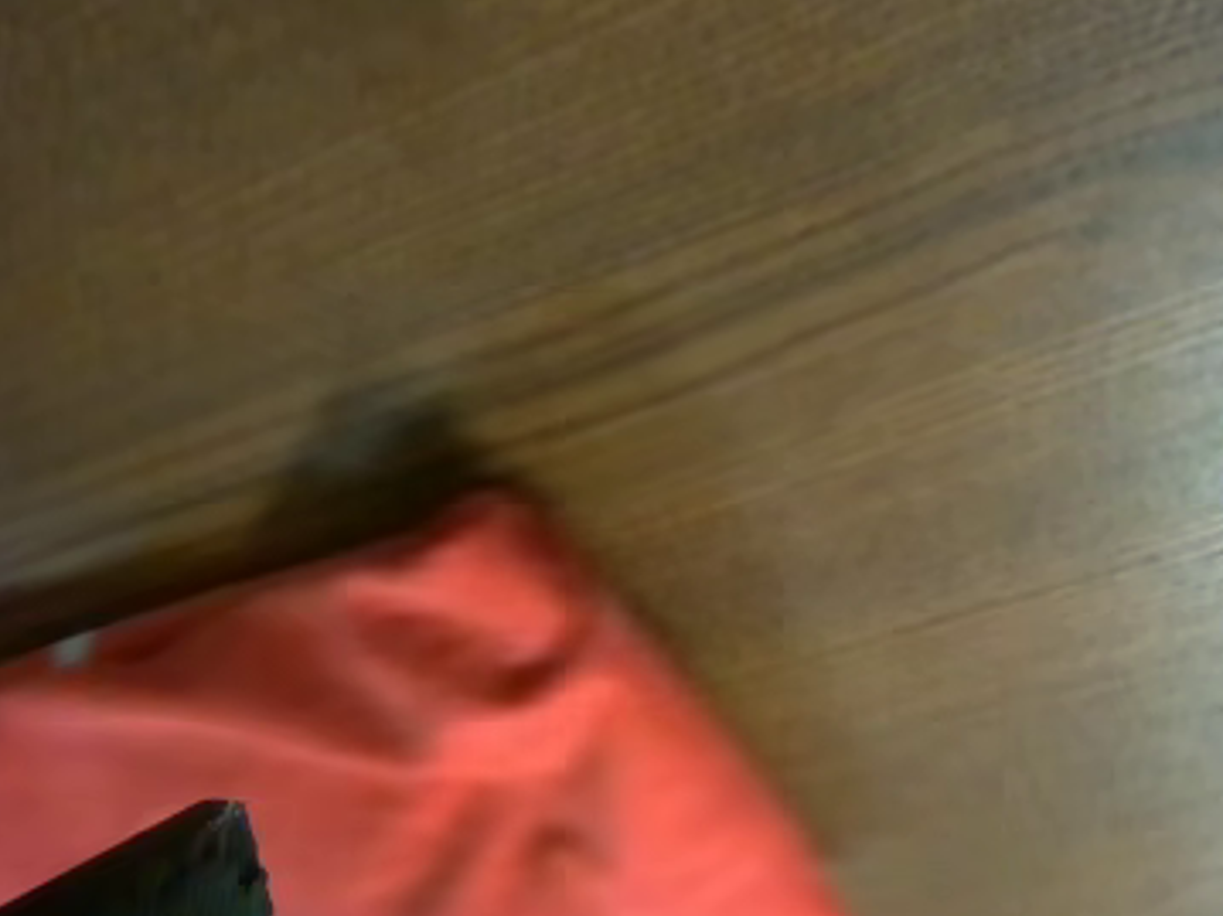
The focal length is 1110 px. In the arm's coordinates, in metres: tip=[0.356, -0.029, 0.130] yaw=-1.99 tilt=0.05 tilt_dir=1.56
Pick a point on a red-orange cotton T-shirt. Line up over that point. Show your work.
Red-orange cotton T-shirt: pixel (536, 856)
Where the gripper would land: (813, 328)
Gap right in the picture ≈ -0.069 m
Gap up in the picture ≈ -0.145 m
Picture right, in the arm's axes = (cos(yaw), sin(yaw)) = (cos(-1.99), sin(-1.99)) = (-0.407, -0.913)
Picture up, in the arm's axes = (-sin(yaw), cos(yaw)) = (0.913, -0.407)
Move = gap right × picture right + gap up × picture up = -0.069 × (-0.407, -0.913) + (-0.145) × (0.913, -0.407) = (-0.104, 0.122) m
Target = tip + move = (0.356, -0.029) + (-0.104, 0.122) = (0.252, 0.093) m
Length of the move = √((-0.104)² + 0.122²) = 0.160 m
Lined up before moving (within 0.02 m)? 0.160 ≥ 0.02, so no
